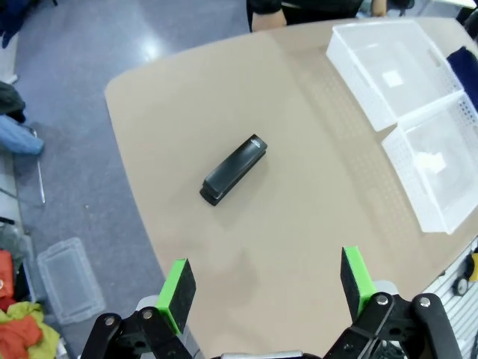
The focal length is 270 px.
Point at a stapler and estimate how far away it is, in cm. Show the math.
Position in the image: (232, 170)
Endpoints: (204, 198), (261, 138)
Size in the image = √((261 - 204)² + (198 - 138)²) = 83 px
Physical size ≈ 12.1 cm
Depth = focal length × physical size / size in the image = 270 × 12.1 / 83 = 39.4 cm
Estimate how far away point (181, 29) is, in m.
1.61
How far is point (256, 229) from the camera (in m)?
0.40
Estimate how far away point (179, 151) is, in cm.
42.0
